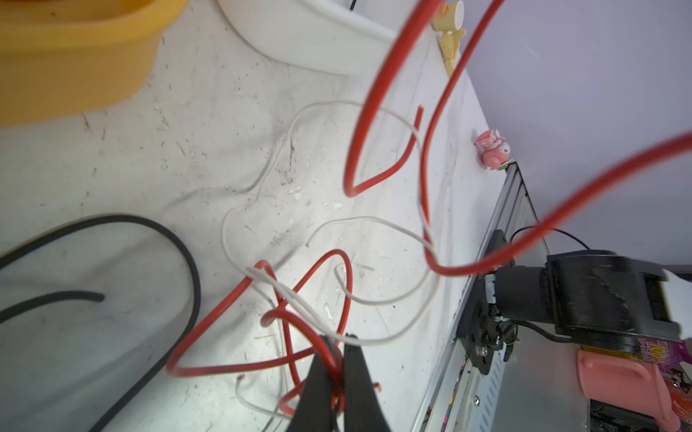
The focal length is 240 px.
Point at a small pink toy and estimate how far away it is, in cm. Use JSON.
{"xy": [491, 144], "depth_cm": 38.2}
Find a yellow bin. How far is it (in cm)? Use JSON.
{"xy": [78, 48], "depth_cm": 6.4}
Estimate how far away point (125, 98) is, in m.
0.11
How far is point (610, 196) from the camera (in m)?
0.47
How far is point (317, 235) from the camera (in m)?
0.18
